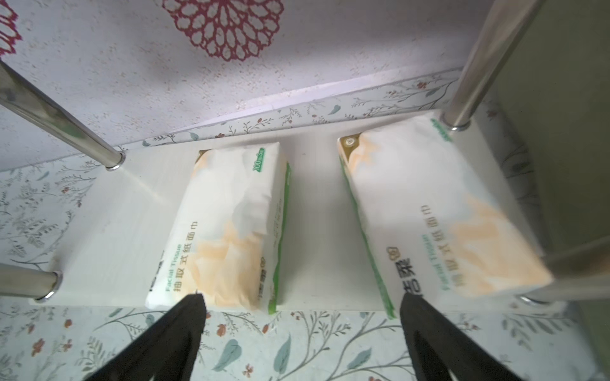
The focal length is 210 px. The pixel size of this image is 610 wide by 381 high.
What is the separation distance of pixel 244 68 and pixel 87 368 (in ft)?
1.471

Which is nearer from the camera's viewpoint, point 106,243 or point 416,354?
point 416,354

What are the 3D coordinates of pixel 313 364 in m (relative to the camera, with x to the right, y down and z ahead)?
(0.012, 0.168, 0.215)

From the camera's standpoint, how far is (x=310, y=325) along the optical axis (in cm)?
23.2

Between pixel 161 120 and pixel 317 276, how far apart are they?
45.5 centimetres

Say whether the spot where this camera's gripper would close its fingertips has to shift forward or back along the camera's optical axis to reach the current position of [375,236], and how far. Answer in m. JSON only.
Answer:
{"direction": "forward", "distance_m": 0.048}

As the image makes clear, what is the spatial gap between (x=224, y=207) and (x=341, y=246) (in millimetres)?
110

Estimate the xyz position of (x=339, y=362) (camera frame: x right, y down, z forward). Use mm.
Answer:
(37, 164, 212)

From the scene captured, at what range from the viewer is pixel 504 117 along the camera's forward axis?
309 millimetres

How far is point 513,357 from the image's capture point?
19.1cm

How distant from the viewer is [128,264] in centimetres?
23.5

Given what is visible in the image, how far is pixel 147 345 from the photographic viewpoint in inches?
2.49

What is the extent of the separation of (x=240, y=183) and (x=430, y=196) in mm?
145

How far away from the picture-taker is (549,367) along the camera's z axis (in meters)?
0.184

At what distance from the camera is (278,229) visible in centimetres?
19.0

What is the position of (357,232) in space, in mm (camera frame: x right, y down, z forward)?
(53, 41, 204)

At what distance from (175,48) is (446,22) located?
1.471 feet

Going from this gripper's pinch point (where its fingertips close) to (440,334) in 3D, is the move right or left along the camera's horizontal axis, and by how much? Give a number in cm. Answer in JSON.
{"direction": "right", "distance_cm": 5.0}

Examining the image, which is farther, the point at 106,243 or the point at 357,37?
the point at 357,37

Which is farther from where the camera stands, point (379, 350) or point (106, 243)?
point (106, 243)

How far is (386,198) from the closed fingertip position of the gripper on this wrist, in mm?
94

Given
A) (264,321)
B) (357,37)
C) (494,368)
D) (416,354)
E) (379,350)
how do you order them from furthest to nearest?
(357,37)
(264,321)
(379,350)
(416,354)
(494,368)

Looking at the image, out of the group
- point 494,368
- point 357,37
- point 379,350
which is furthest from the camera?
point 357,37

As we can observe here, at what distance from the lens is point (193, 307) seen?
0.085m

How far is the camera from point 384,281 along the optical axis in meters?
0.131

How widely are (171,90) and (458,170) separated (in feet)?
1.530

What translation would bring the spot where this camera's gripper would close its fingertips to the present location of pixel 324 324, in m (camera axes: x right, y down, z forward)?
(0.024, 0.088, 0.134)
